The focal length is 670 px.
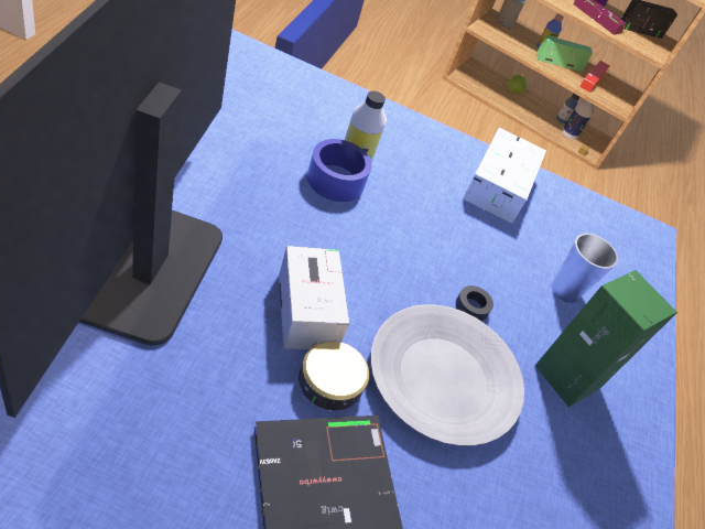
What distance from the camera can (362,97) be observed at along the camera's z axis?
129.4 centimetres

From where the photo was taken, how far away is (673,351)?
3.478 ft

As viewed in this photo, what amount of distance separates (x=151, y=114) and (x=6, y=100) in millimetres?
241

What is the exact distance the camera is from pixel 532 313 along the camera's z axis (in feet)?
3.395

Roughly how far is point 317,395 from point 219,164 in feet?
1.443

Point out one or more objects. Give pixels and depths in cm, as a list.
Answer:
- cup (582, 270): 100.9 cm
- bottle (368, 123): 108.5 cm
- box (604, 336): 84.8 cm

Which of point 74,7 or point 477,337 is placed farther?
point 74,7

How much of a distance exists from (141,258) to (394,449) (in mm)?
393

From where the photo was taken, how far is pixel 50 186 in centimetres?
55.8

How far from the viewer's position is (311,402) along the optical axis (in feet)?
2.749

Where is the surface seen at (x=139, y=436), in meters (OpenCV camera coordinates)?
(-0.237, 0.192, 0.757)

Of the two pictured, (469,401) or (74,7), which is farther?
(74,7)

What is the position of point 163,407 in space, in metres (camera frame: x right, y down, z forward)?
(-0.218, 0.165, 0.786)

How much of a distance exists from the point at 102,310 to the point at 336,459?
1.111 ft

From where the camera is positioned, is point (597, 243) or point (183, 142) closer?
point (183, 142)

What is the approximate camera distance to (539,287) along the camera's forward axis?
42.39 inches

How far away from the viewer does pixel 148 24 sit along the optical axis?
2.103ft

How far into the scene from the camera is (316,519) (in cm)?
73.2
